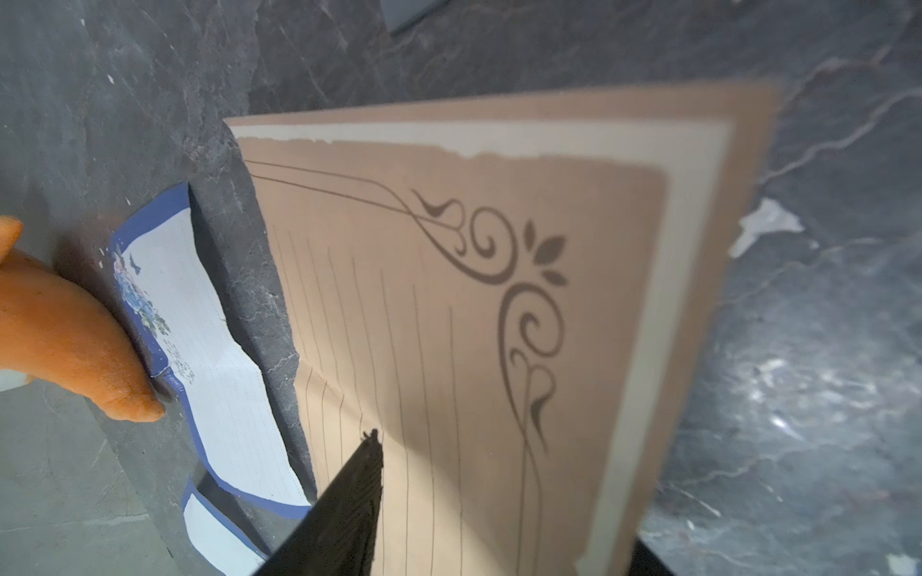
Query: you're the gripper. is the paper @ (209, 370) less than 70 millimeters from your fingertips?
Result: no
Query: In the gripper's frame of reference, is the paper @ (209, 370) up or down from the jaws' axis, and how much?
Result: 39 millimeters down
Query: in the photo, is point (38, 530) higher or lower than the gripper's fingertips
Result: lower
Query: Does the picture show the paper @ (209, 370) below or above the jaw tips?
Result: above
